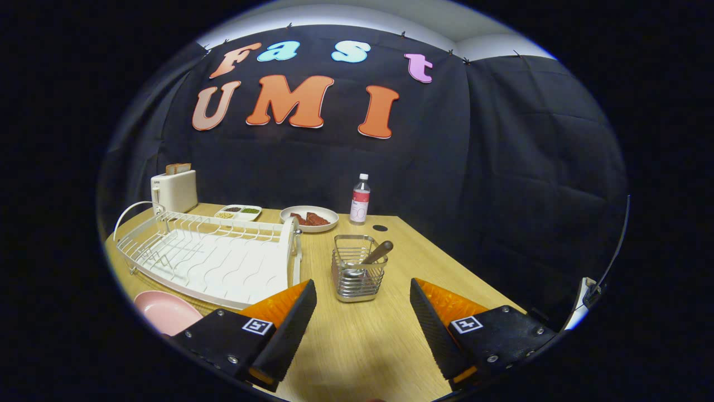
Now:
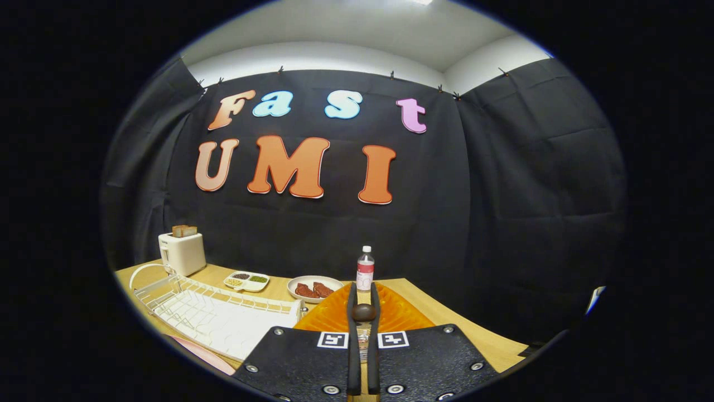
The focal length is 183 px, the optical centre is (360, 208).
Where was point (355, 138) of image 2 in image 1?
[360, 79]
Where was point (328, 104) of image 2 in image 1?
[335, 50]
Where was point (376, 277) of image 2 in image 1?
[370, 209]
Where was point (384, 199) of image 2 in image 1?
[384, 133]
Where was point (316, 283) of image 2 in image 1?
[309, 213]
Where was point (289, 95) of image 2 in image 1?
[296, 43]
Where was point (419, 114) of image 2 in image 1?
[426, 67]
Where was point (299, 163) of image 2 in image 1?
[301, 97]
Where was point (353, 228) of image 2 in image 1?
[351, 159]
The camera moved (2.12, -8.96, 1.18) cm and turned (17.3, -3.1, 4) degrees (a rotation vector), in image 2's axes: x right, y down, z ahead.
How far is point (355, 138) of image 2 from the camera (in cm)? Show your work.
Same point in image 1: (360, 79)
Lens distortion: too large to triangulate
Depth by eye ≈ 78.0 cm
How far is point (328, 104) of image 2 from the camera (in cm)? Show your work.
Same point in image 1: (335, 50)
Lens distortion: too large to triangulate
Depth by eye ≈ 77.3 cm
